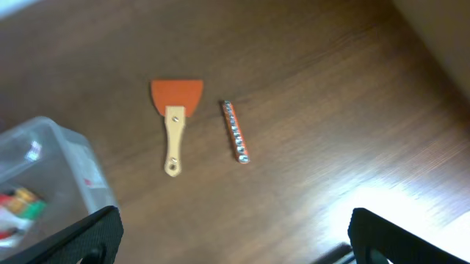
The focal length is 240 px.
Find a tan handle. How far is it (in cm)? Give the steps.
Position in the image: (175, 121)
Edge pixels: (174, 176), (175, 106)
Size in the image = √((175 − 174)² + (176 − 106)²) = 70 px
Real size ≈ 12.8 cm
Distance from the camera = focal length × real size / size in the image = 240 × 12.8 / 70 = 43.9 cm
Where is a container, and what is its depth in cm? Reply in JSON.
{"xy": [49, 164], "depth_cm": 44.1}
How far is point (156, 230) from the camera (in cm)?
42.2
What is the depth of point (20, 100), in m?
0.463
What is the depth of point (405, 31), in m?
0.493
